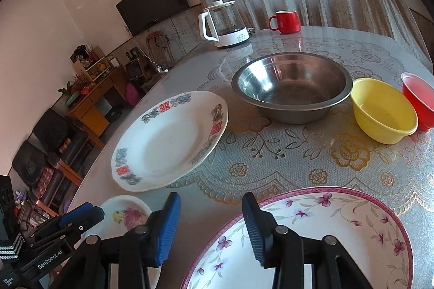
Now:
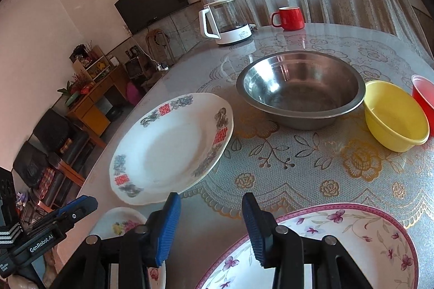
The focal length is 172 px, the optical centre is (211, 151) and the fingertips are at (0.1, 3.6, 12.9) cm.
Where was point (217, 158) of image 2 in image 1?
[212, 147]
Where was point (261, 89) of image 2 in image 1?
[255, 88]
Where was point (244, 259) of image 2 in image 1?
[237, 239]
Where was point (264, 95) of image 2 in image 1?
[258, 93]
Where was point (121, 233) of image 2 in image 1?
[120, 223]
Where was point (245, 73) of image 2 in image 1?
[240, 73]
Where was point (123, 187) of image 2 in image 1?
[124, 176]
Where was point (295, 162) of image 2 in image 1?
[285, 153]
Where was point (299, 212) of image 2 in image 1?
[287, 194]
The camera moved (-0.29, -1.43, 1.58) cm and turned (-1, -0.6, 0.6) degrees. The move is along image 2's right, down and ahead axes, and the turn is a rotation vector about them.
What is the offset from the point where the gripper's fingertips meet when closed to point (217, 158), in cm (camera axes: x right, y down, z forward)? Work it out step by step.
In image 1: (212, 147)
Lens distortion: small
With the camera's turn undone = (212, 147) rotated by (1, 0.6, -0.6) degrees = (214, 144)
Parallax in y = 144 - 158 = -14 px
Pixels from centre = 144 - 151 = -7 px
Depth = (focal length * move down - pixels from centre * move ahead) / parallax = (172 * (-1.43) - (-7) * 1.58) / (-14) = (-245.96 - (-11.06)) / (-14) = -234.9 / (-14) = 16.8 cm
Right of the camera = (x - centre x) * depth / focal length = (217 - 211) * 16.8 / 172 = 0.6 cm
Down from the camera = (y - centre y) * depth / focal length = (158 - 151) * 16.8 / 172 = 0.7 cm
From the fingertips = (right, down, depth) - fingertips = (0.6, 0.7, 16.8) - (0.1, 3.6, 12.9) = (0.5, -2.9, 3.9) cm
If I closed now, would that point be between the fingertips? no
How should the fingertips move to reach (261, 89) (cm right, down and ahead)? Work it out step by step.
In image 1: (255, 88)
Lens distortion: small
With the camera's turn undone = (255, 88) rotated by (1, 0.6, -0.6) degrees = (257, 84)
Parallax in y = 84 - 89 = -5 px, too small to triangulate
Depth ≈ 23.8 cm
Right of the camera ≈ 7.5 cm
Down from the camera ≈ -9.2 cm
From the fingertips = (right, down, depth) - fingertips = (7.5, -9.2, 23.8) - (0.1, 3.6, 12.9) = (7.4, -12.8, 10.9) cm
If I closed now, would that point be between the fingertips? no
